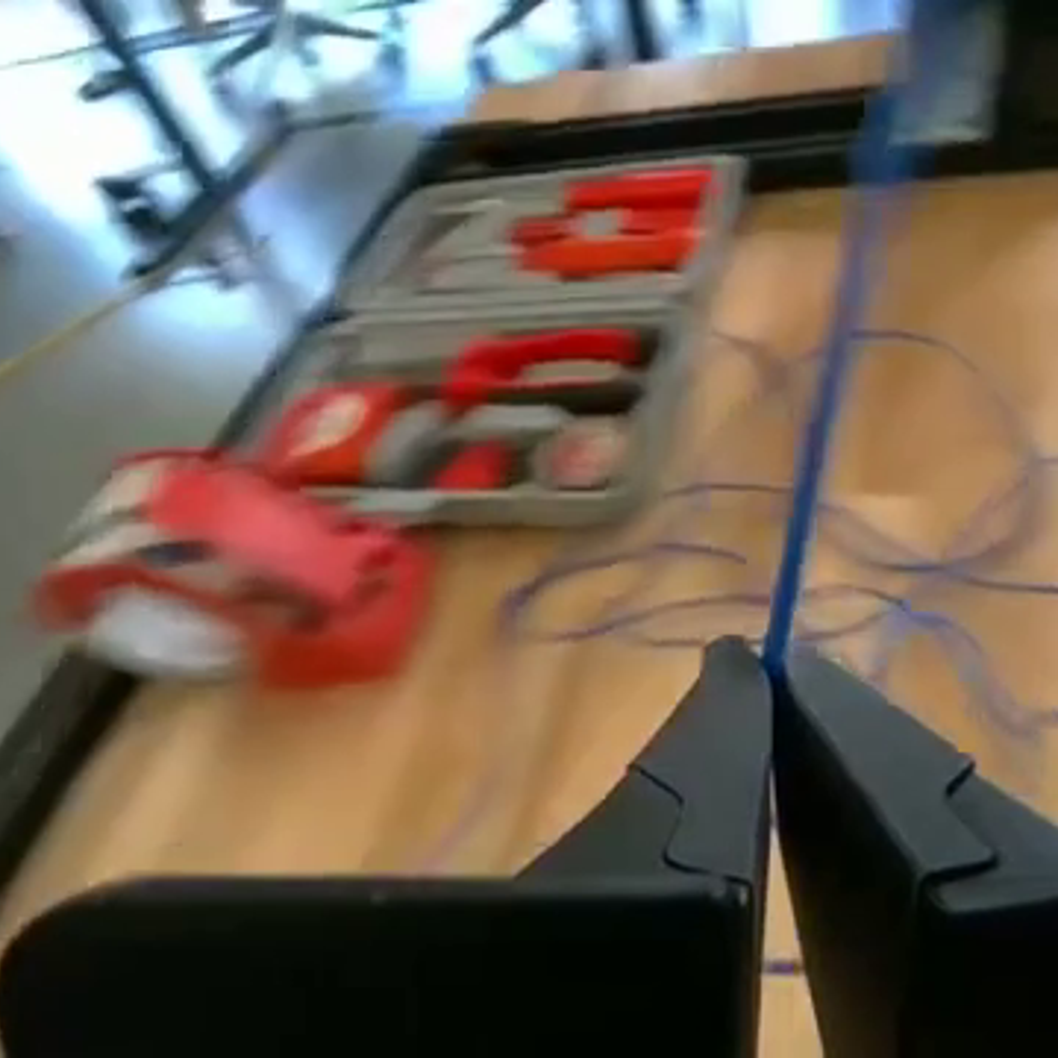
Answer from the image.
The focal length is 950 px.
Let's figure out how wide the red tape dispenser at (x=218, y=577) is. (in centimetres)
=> 12.5 centimeters
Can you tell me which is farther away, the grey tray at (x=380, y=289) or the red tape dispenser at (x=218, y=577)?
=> the grey tray
